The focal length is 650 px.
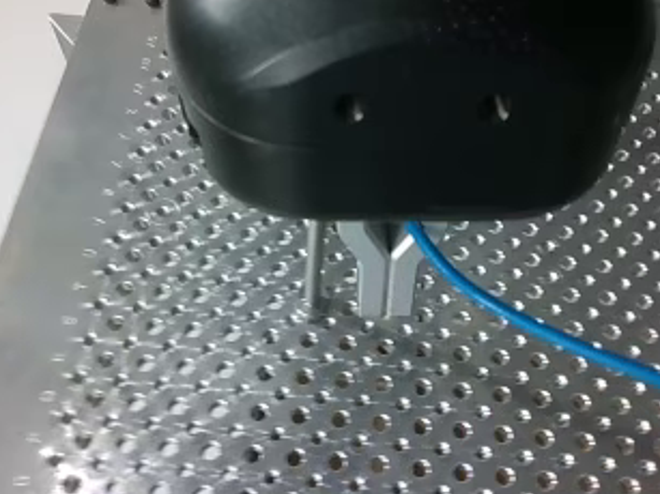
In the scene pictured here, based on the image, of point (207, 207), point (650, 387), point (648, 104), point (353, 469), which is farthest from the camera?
point (648, 104)

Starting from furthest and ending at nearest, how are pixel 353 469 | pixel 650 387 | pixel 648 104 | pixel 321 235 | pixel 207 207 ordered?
pixel 648 104
pixel 207 207
pixel 650 387
pixel 353 469
pixel 321 235

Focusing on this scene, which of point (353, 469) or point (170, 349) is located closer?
point (353, 469)

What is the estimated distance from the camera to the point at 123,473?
30.3cm

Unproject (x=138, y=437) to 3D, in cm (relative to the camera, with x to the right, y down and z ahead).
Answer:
(-9.1, 9.1, 31.1)

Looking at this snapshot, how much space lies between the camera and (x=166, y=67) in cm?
42.5

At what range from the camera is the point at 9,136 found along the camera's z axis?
1.404 ft

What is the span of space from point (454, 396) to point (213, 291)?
0.450ft

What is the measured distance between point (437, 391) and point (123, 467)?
0.155 metres

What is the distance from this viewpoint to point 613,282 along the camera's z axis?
1.185 feet

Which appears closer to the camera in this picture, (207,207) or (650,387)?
(650,387)

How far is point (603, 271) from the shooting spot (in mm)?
365

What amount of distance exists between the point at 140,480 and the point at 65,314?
9.6 cm

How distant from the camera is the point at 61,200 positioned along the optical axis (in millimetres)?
373

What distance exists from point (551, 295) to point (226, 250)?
181 millimetres

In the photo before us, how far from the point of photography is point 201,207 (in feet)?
1.229

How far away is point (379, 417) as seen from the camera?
12.65 inches

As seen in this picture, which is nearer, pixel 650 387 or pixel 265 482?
pixel 265 482

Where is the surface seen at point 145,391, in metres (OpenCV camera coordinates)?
(-0.091, 0.072, 0.321)

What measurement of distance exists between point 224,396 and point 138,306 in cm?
6.9

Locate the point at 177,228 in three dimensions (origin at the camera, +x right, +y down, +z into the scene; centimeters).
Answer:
(-8.6, -1.0, 37.0)

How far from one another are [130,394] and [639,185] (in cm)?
31.4

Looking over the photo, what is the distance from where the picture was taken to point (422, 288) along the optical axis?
0.355 meters
